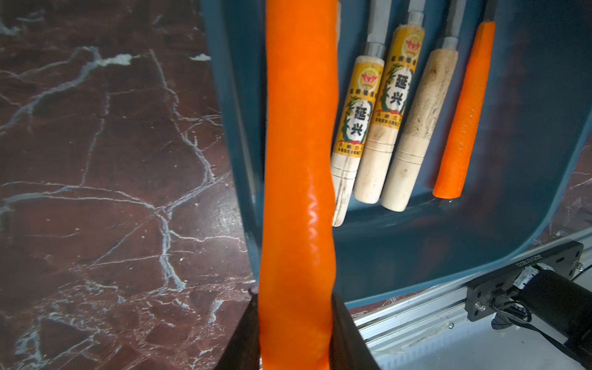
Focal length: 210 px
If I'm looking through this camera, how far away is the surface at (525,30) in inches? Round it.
Approximately 7 inches.
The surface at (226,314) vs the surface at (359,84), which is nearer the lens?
That would be the surface at (359,84).
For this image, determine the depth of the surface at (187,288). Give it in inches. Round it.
About 8 inches from the camera.
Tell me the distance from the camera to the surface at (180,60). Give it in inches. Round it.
I'd estimate 6 inches.
